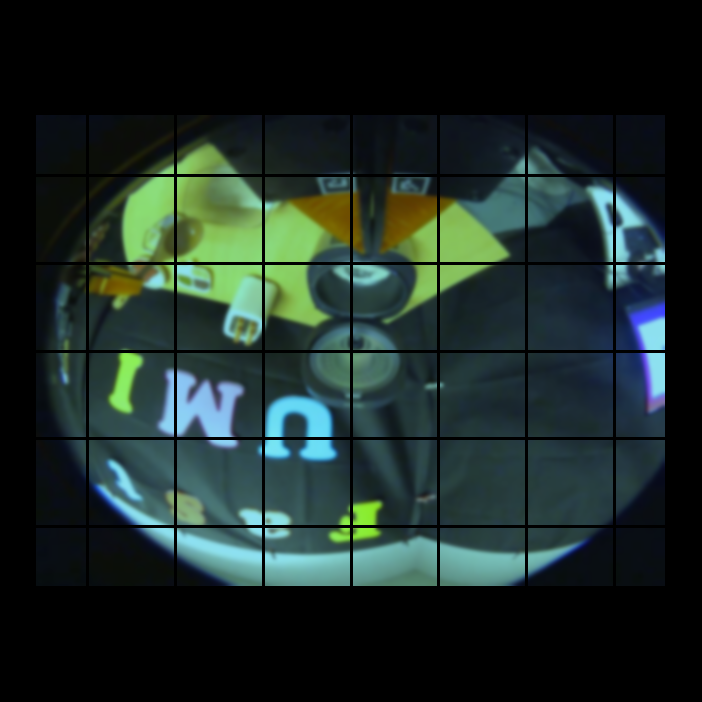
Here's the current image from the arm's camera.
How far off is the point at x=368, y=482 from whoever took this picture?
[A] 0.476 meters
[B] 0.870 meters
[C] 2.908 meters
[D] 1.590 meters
B
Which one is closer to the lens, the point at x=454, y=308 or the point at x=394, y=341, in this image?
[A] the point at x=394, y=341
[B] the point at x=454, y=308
A
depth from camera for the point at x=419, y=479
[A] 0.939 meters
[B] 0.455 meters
A
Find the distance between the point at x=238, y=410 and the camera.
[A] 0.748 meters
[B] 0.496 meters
A
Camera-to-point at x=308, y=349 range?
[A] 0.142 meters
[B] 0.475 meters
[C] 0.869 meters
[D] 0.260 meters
B
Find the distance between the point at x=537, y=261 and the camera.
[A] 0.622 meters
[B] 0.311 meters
A
